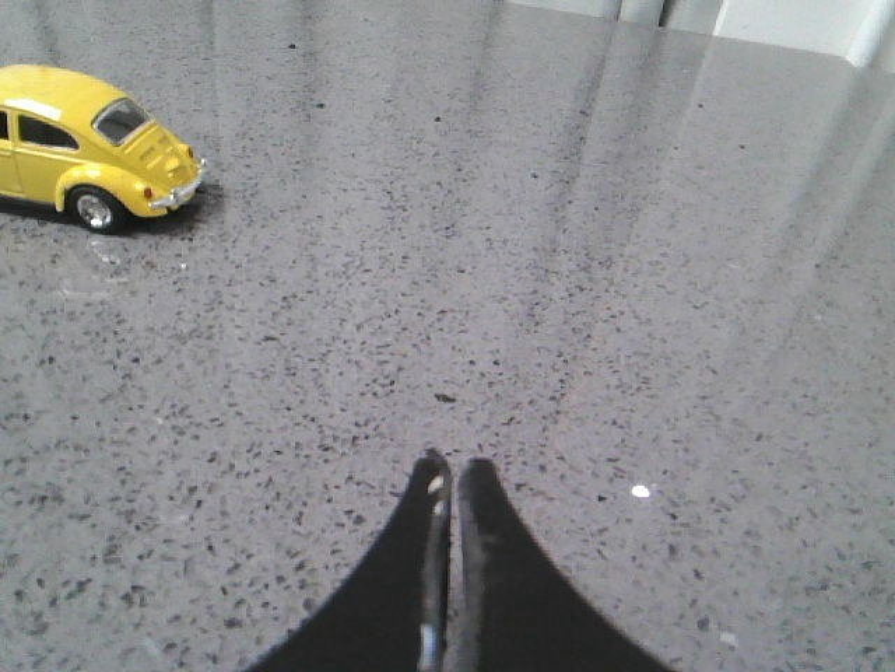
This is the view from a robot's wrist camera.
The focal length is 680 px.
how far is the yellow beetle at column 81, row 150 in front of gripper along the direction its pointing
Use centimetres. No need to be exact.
15
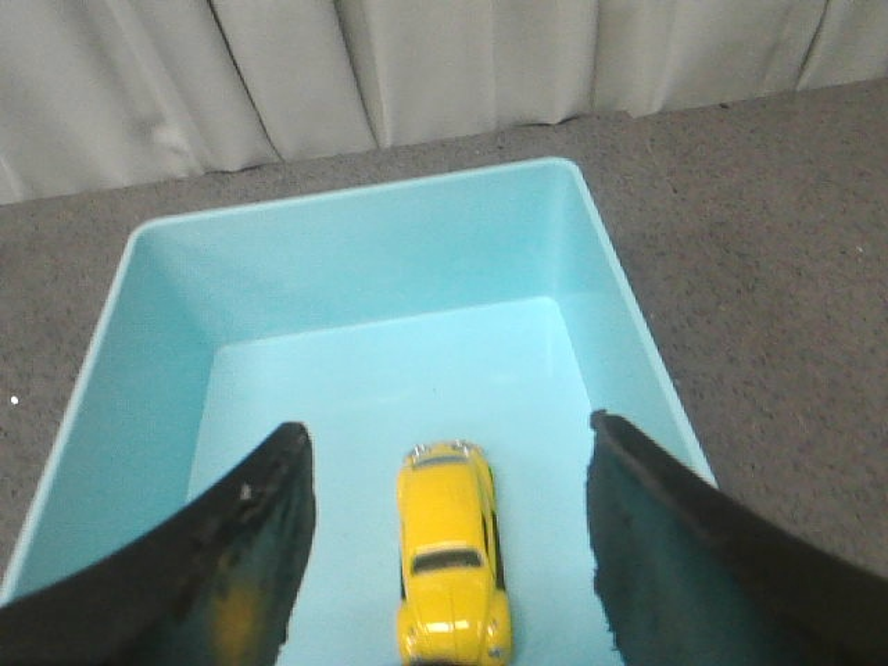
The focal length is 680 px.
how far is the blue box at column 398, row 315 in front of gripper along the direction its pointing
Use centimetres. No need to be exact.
30
